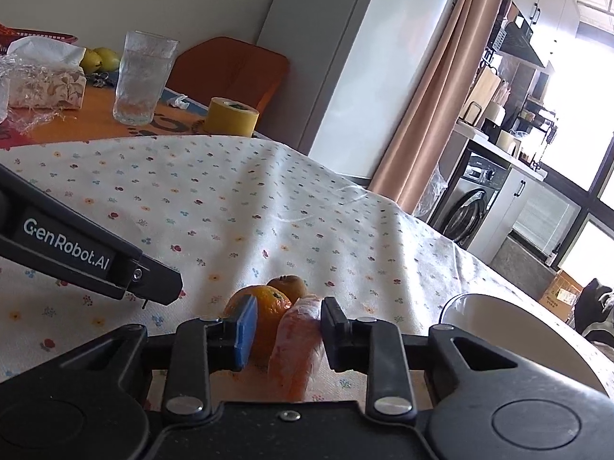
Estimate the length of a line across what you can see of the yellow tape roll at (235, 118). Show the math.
Actual size ≈ 7.8 cm
Edge pixels: (207, 113), (255, 126)
Apparent size = √((255 − 207)² + (126 − 113)²) = 50 px
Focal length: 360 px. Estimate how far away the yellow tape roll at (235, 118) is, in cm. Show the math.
Distance = focal length × actual size / apparent size = 360 × 7.8 / 50 = 56.2 cm
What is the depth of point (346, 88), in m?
0.985
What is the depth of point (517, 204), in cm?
217.8
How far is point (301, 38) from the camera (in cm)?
107.8
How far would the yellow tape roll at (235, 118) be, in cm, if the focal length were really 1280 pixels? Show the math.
Distance = focal length × actual size / apparent size = 1280 × 7.8 / 50 = 199.7 cm
